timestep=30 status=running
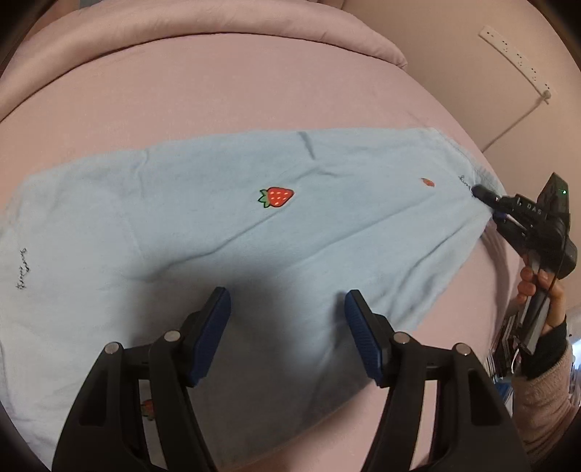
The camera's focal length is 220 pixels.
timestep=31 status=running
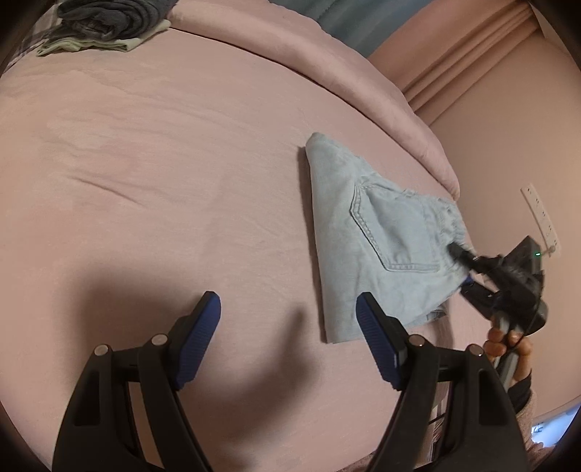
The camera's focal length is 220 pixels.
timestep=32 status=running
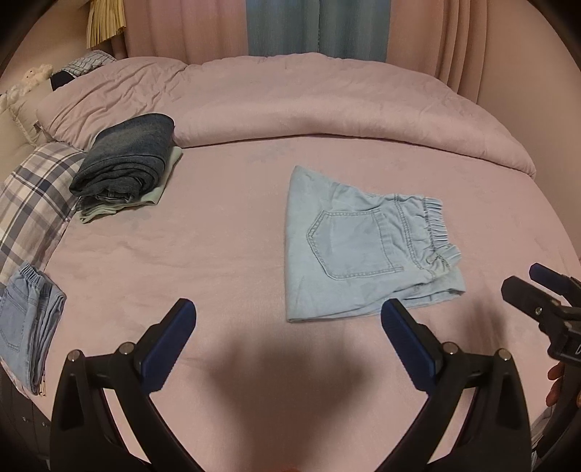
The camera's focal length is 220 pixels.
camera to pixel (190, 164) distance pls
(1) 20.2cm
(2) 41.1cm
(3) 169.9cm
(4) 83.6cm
2
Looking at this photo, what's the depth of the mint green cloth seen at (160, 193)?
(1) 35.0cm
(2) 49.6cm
1
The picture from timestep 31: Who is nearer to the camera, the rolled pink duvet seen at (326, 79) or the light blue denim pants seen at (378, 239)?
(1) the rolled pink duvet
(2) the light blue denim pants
2
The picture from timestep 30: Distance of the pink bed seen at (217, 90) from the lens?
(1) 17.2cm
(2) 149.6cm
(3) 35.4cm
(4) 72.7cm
1
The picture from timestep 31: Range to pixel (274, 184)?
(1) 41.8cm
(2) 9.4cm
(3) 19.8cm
3
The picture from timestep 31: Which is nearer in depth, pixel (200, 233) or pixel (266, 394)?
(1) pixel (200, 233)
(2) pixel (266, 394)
2
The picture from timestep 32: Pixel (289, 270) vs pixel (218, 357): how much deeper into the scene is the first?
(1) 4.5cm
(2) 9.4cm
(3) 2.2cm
1
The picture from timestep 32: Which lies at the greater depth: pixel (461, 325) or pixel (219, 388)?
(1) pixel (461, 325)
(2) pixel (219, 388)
1
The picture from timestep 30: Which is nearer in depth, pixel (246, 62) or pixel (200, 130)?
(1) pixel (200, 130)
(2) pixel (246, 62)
1
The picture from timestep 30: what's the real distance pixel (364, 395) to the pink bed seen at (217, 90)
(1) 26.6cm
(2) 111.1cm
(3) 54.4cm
1
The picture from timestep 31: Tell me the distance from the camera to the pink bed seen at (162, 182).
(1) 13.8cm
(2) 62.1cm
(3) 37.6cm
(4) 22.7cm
1
